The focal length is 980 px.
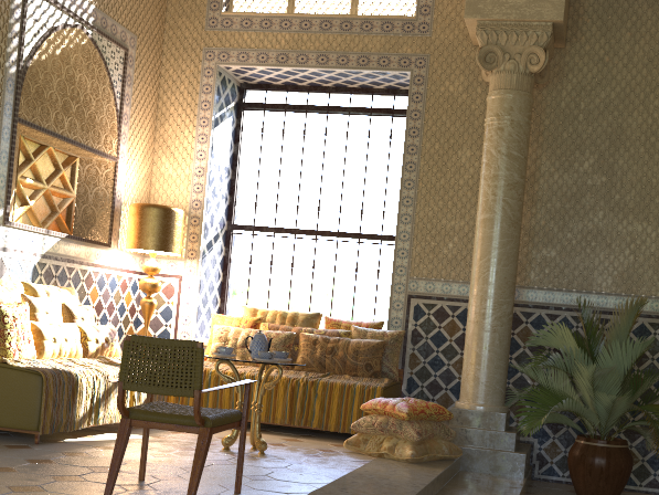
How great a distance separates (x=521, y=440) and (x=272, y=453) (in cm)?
400

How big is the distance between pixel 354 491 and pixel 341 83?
25.4 ft

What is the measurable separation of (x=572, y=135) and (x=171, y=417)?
25.2 ft

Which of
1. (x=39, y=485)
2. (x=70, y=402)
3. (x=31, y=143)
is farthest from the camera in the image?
(x=31, y=143)

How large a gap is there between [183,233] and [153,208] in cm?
115

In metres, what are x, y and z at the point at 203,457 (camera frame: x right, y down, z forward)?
(-0.93, 1.55, 7.14)

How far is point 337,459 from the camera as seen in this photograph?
33.7ft

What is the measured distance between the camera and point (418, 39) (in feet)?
44.7

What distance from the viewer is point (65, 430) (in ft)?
32.1

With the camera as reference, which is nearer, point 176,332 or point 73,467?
point 73,467

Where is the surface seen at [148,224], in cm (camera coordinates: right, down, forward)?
(-238, -29, 1311)

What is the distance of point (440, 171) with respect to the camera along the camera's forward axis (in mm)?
13353

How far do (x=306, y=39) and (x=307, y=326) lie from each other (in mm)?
4027

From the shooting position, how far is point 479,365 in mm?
12034

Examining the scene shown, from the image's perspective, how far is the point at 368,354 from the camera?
495 inches

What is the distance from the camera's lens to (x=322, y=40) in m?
14.0

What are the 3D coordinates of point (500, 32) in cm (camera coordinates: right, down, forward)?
(212, -264, 1229)

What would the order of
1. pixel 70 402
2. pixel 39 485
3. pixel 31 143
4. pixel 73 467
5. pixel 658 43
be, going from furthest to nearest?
pixel 658 43
pixel 31 143
pixel 70 402
pixel 73 467
pixel 39 485

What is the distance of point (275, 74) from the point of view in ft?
47.7

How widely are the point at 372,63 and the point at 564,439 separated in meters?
5.73

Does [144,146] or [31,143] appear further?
[144,146]

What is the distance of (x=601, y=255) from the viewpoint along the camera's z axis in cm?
1270

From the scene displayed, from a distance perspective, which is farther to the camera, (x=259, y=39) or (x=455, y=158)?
(x=259, y=39)
